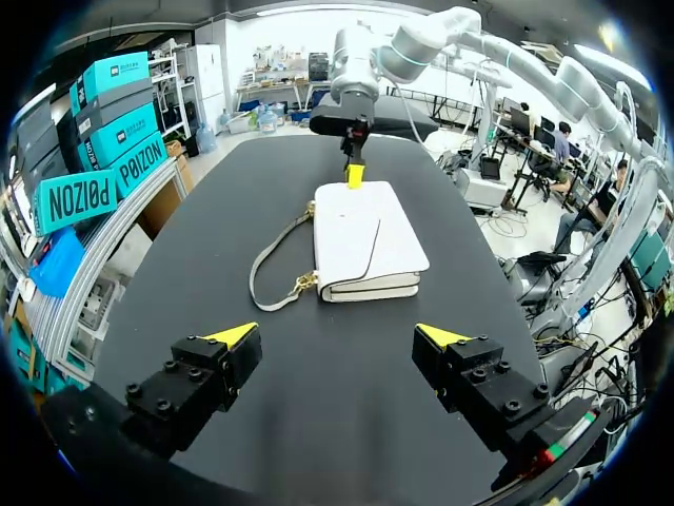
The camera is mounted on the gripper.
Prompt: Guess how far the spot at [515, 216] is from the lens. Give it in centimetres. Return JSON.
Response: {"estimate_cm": 177.1}

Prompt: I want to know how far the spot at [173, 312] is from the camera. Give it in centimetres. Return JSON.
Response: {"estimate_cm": 26.6}

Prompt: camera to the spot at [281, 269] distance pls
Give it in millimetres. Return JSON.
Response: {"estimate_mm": 330}

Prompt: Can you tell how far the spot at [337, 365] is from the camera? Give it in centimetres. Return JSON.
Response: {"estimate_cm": 23.4}

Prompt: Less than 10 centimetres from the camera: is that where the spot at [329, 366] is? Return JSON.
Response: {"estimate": false}

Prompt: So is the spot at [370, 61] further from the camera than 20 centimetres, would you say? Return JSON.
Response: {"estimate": true}

